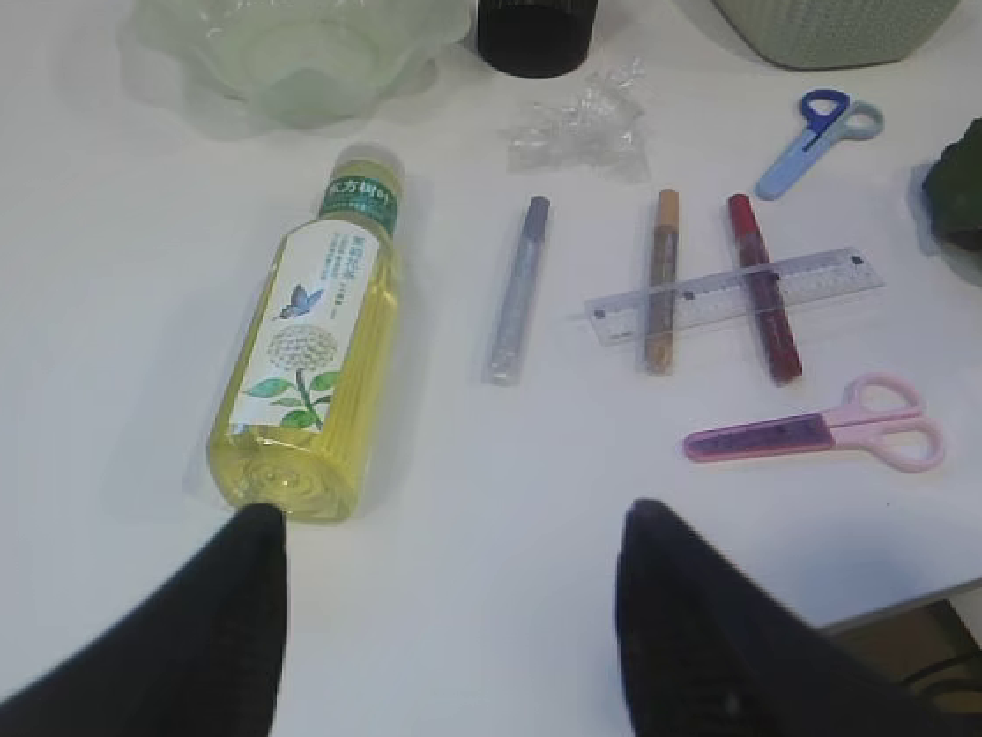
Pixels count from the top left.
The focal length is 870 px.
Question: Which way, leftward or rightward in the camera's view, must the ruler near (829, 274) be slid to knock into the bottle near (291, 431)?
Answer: leftward

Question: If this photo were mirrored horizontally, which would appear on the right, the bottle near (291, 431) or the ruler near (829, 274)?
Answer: the bottle

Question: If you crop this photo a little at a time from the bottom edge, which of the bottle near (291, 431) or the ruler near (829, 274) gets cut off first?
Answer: the bottle

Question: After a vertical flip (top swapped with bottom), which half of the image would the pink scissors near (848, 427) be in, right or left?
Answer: right

